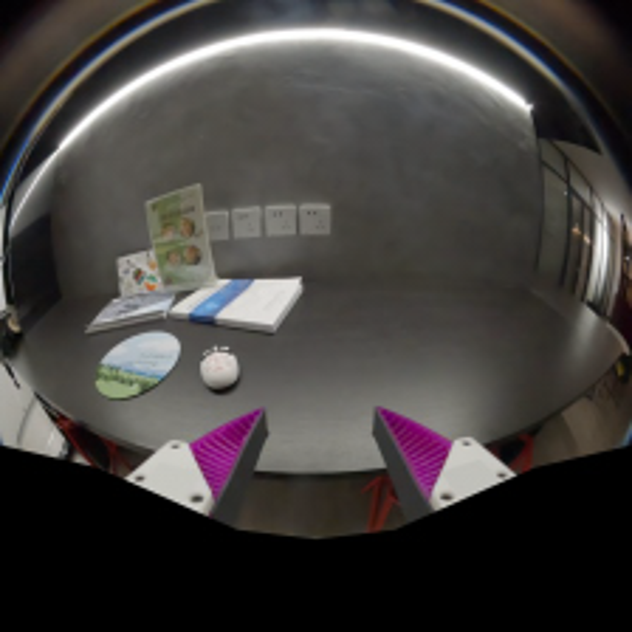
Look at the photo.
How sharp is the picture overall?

Rather soft and low-resolution.

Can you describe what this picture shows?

A fisheye view shows a dark table against a grey wall, with papers, a green leaflet, an oval landscape-printed mat and a small round white object on it, and two purple-lined gripper fingers in front.

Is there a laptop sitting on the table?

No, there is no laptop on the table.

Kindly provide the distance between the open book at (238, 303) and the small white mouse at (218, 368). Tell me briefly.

Somewhere around 25.5 centimetres.

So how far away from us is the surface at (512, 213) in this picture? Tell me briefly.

It's about 64.5 centimetres away.

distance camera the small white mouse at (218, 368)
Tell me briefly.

Its depth is about 35.0 centimetres.

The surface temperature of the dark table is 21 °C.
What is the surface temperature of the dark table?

The dark table's surface temperature is 21 °C.

